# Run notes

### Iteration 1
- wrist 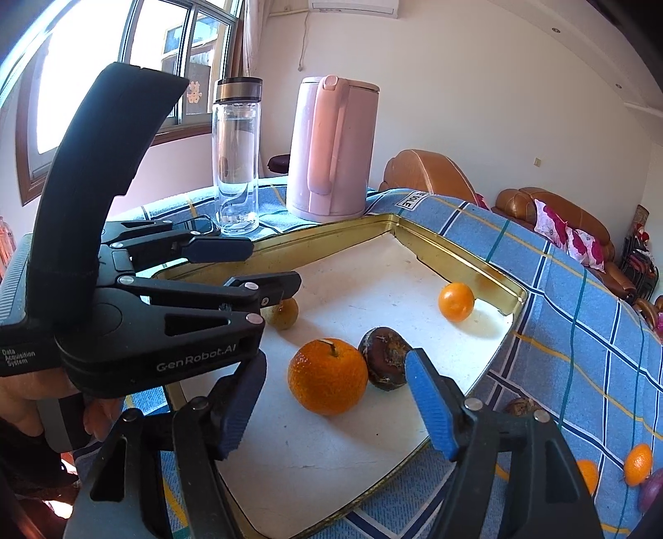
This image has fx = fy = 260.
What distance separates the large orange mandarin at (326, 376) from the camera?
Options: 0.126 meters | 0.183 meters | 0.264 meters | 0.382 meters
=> 0.126 meters

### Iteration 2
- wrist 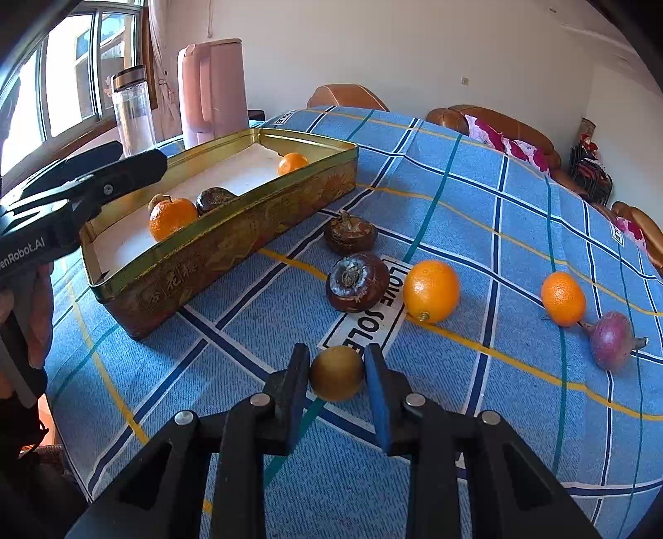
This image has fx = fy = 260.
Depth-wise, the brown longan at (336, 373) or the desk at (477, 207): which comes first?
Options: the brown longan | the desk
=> the brown longan
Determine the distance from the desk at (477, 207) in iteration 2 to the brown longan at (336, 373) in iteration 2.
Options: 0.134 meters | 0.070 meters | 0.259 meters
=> 0.259 meters
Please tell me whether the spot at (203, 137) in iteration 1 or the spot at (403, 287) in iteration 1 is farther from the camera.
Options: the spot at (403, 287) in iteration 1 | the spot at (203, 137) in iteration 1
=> the spot at (203, 137) in iteration 1

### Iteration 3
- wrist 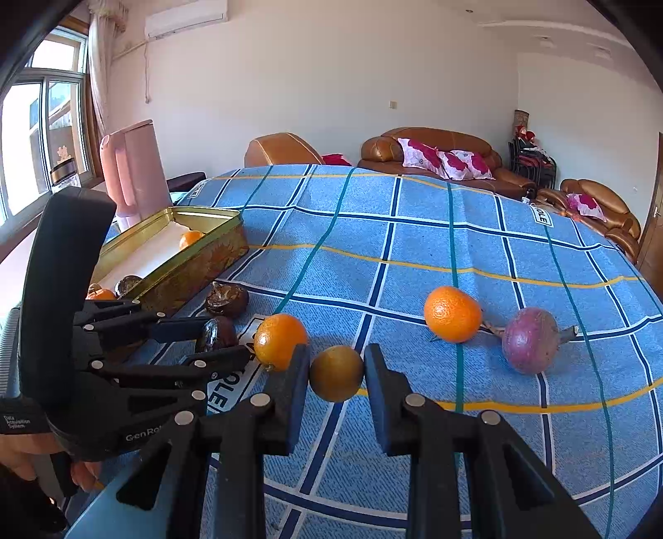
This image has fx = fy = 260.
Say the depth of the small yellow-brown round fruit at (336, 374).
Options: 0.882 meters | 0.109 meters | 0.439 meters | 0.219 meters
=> 0.109 meters

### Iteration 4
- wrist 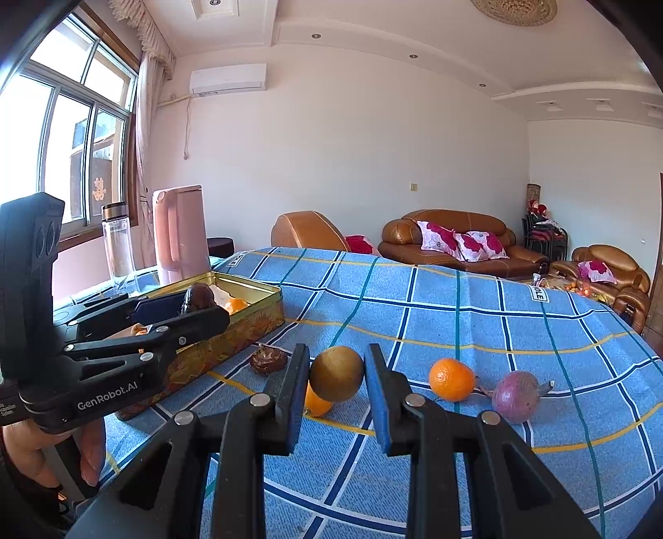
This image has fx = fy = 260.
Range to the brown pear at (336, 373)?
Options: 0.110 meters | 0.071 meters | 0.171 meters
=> 0.110 meters
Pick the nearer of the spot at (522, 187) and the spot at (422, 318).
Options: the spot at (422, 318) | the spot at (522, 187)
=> the spot at (422, 318)
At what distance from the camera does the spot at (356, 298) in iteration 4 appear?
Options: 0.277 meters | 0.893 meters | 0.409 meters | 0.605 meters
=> 0.409 meters
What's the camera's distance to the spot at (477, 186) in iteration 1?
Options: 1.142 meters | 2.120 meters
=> 2.120 meters
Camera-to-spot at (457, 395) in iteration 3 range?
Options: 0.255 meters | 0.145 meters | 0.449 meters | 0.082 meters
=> 0.145 meters
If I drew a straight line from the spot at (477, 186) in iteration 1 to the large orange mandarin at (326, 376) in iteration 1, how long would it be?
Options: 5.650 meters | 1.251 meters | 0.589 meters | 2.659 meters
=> 2.659 meters
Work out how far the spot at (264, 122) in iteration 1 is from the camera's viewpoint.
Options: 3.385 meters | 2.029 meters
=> 2.029 meters
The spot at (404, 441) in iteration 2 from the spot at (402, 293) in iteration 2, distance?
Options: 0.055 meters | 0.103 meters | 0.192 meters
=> 0.103 meters
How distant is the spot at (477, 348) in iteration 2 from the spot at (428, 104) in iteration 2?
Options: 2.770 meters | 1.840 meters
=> 2.770 meters
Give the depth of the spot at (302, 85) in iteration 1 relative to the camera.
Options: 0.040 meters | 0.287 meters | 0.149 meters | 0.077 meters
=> 0.287 meters
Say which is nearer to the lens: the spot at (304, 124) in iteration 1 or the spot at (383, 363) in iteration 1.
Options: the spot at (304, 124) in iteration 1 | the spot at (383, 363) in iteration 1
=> the spot at (383, 363) in iteration 1
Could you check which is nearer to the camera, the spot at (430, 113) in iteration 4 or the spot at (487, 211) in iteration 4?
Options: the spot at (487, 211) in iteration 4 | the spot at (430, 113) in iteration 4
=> the spot at (430, 113) in iteration 4
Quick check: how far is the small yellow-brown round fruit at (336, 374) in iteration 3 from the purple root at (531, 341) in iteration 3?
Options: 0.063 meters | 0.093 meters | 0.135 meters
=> 0.135 meters
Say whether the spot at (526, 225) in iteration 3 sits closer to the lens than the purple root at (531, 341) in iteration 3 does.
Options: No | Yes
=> No
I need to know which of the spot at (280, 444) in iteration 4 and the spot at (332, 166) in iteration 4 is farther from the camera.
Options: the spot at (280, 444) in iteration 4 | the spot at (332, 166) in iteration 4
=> the spot at (332, 166) in iteration 4
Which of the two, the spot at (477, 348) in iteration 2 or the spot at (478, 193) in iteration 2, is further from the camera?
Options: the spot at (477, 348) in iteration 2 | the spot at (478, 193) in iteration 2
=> the spot at (478, 193) in iteration 2
